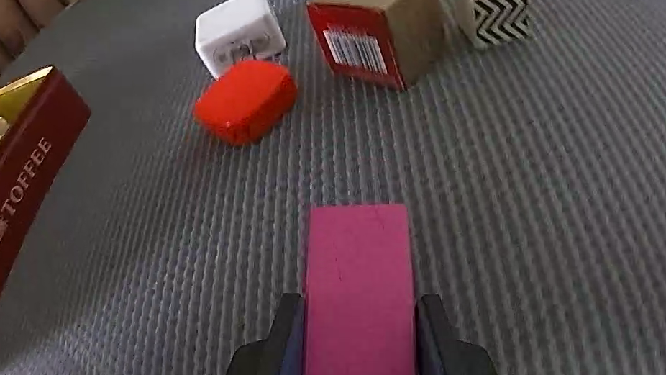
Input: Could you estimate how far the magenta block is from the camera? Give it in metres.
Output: 0.118
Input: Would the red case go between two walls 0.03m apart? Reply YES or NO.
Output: NO.
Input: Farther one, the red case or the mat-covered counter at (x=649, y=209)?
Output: red case
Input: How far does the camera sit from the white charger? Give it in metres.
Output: 0.227
